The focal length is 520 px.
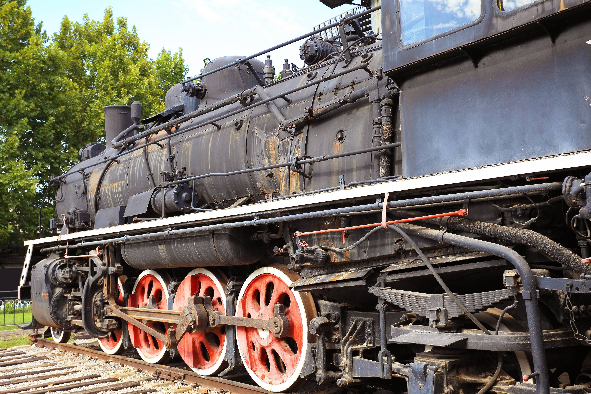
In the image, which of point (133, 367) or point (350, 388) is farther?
point (133, 367)

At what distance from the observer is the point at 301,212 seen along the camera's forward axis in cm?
464

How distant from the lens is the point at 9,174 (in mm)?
16875

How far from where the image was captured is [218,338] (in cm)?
672

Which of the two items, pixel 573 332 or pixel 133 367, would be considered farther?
pixel 133 367

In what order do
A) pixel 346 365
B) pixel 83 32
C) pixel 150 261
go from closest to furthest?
1. pixel 346 365
2. pixel 150 261
3. pixel 83 32

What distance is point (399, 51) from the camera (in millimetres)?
3484

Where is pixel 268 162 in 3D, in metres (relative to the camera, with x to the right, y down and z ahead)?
(-0.29, -0.36, 5.50)

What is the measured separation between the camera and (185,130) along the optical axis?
6.45m

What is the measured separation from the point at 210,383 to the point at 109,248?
294 centimetres

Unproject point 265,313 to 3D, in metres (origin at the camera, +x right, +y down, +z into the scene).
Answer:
(-0.32, 1.22, 5.49)

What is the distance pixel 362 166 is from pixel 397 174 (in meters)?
0.36

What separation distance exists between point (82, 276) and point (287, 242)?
5091 mm

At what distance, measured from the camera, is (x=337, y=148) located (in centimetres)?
452

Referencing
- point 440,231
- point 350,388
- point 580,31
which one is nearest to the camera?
point 580,31

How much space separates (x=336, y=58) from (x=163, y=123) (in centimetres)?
359

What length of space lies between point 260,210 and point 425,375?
84.0 inches

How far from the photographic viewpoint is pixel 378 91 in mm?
4152

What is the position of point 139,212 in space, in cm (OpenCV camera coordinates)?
(-206, 20, 689)

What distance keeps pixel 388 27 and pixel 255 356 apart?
3655mm

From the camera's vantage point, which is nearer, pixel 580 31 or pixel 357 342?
pixel 580 31

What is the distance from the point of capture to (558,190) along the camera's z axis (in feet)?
9.73

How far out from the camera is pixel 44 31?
67.9ft
